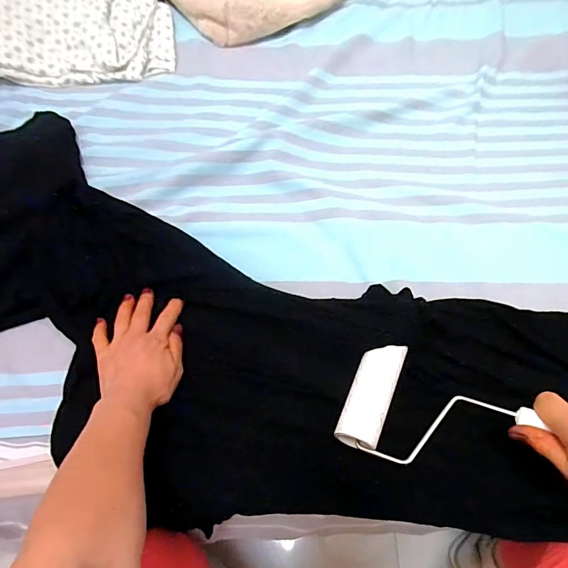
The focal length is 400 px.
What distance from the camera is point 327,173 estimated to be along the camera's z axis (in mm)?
598

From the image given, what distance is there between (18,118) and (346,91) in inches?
19.96

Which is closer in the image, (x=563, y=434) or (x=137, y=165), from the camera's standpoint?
(x=563, y=434)

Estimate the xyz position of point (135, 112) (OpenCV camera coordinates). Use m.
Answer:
(-0.226, -0.255, 0.701)

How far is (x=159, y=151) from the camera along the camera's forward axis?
65.7 cm

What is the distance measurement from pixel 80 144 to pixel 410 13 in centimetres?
63.1

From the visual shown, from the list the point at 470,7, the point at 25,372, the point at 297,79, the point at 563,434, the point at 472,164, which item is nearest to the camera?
the point at 563,434

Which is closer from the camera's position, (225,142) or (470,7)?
(225,142)

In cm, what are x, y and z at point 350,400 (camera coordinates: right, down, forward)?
(6.8, 12.0, 38.7)

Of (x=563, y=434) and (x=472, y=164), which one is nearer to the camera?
(x=563, y=434)

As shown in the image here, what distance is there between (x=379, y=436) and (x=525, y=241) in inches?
14.41

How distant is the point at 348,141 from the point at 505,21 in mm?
443

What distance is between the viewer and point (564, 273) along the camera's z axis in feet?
1.774

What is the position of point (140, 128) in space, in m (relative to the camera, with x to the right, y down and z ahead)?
(-0.216, -0.228, 0.687)

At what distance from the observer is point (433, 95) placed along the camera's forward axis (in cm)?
69.0

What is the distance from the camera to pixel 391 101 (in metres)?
0.679

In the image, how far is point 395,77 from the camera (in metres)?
0.722

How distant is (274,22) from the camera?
768 mm

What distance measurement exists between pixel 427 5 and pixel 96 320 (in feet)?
2.691

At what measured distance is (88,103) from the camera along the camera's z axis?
70.7cm

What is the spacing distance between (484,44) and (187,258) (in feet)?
2.146

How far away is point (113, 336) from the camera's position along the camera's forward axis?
0.484 metres

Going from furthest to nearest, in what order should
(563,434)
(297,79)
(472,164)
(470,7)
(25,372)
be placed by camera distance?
(470,7)
(297,79)
(472,164)
(25,372)
(563,434)
